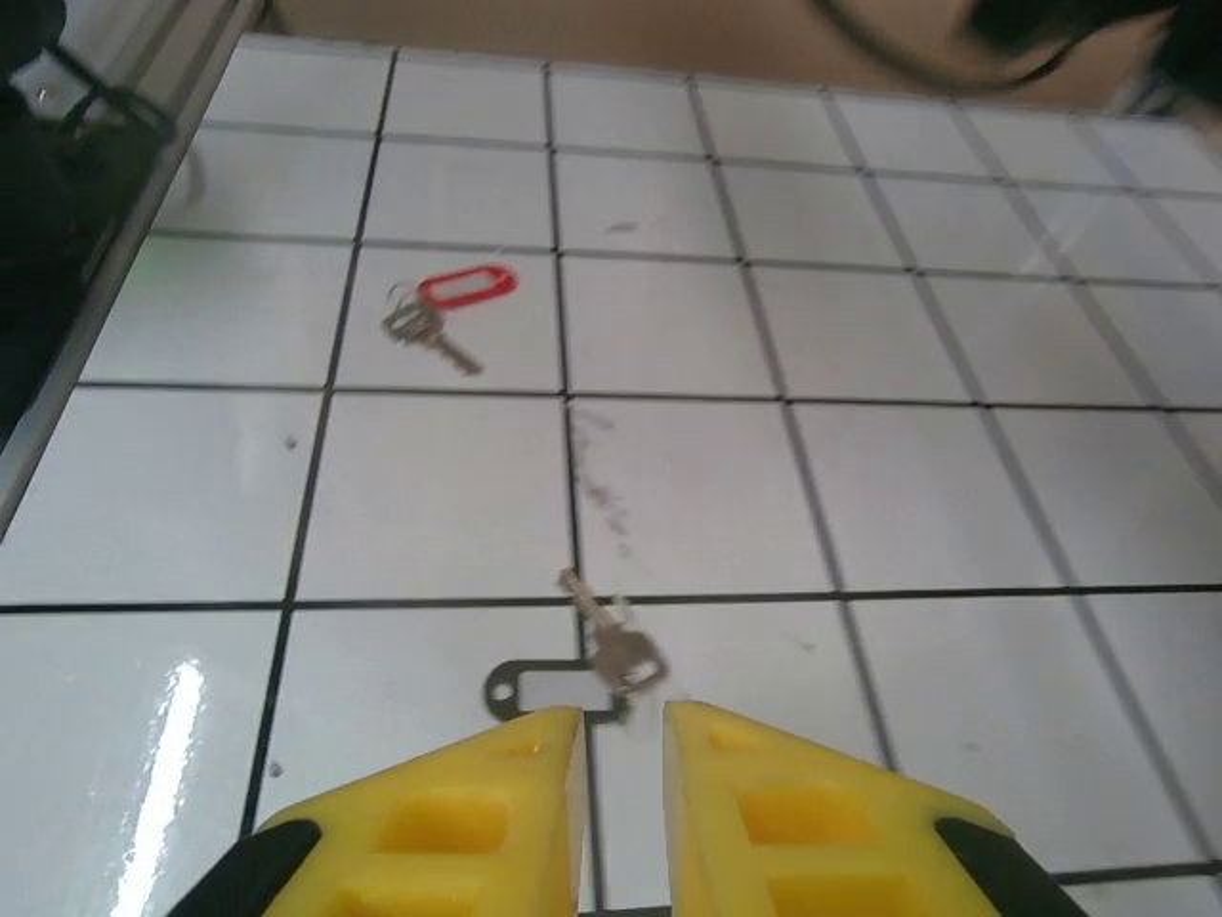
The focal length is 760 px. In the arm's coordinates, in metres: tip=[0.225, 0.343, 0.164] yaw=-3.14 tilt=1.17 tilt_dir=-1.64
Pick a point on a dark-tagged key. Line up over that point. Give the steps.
Dark-tagged key: at (615, 654)
Spot straight below the gripper: below the picture
Offset right in the picture ≈ 0.022 m
Offset up in the picture ≈ 0.085 m
Picture right, in the arm's axes = (cos(yaw), sin(yaw)) = (cos(-3.14), sin(-3.14)) = (-1.000, -0.002)
Picture up, in the arm's axes = (-sin(yaw), cos(yaw)) = (0.002, -1.000)
Move = offset right × picture right + offset up × picture up = 0.022 × (-1.000, -0.002) + 0.085 × (0.002, -1.000) = (-0.022, -0.085) m
Goal = tip + move = (0.225, 0.343) + (-0.022, -0.085) = (0.203, 0.258) m
Distance to move = √((-0.022)² + (-0.085)²) = 0.088 m
Lined up before moving (within 0.02 m)? 0.088 ≥ 0.02, so no
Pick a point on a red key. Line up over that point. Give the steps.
Red key: at (459, 291)
Spot straight below the gripper: below the picture
Offset right in the picture ≈ -0.054 m
Offset up in the picture ≈ 0.265 m
Picture right, in the arm's axes = (cos(yaw), sin(yaw)) = (cos(-3.14), sin(-3.14)) = (-1.000, -0.002)
Picture up, in the arm's axes = (-sin(yaw), cos(yaw)) = (0.002, -1.000)
Move = offset right × picture right + offset up × picture up = -0.054 × (-1.000, -0.002) + 0.265 × (0.002, -1.000) = (0.055, -0.265) m
Goal = tip + move = (0.225, 0.343) + (0.055, -0.265) = (0.280, 0.078) m
Distance to move = √(0.055² + (-0.265)²) = 0.271 m
Lined up before moving (within 0.02 m)? 0.271 ≥ 0.02, so no
